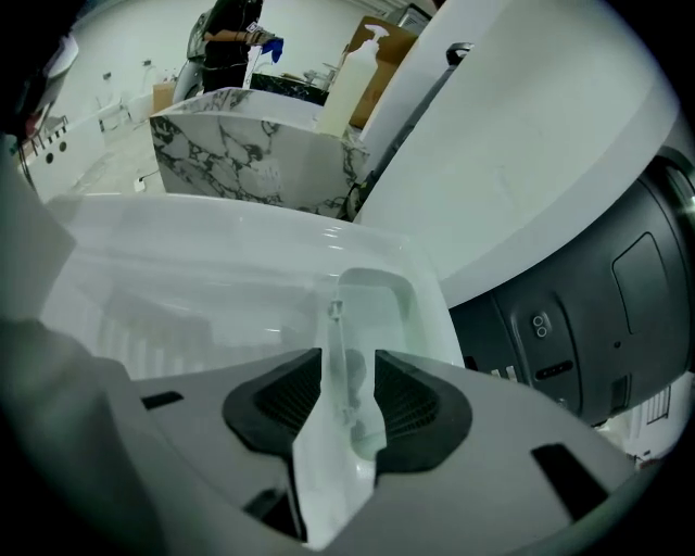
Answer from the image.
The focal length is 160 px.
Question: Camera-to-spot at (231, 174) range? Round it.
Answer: About 11 inches from the camera.

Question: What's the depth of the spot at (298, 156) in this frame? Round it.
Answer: Approximately 11 inches.

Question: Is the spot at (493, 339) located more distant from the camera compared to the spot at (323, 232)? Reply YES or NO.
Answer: YES.

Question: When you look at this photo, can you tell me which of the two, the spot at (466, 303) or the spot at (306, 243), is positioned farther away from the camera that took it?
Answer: The spot at (466, 303), by depth.

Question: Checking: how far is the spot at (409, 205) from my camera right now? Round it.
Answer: The depth is 8 inches.

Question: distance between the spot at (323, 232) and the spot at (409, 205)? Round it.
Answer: Around 5 inches.

